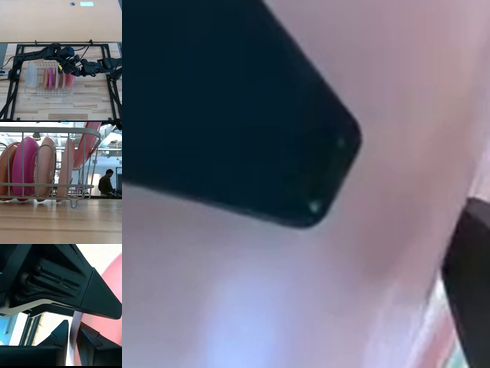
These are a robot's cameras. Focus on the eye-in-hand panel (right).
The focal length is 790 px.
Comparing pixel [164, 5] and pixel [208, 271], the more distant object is pixel [208, 271].
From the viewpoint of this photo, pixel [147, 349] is 9.7 cm away.
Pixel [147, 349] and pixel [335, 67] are 4.1 cm apart.
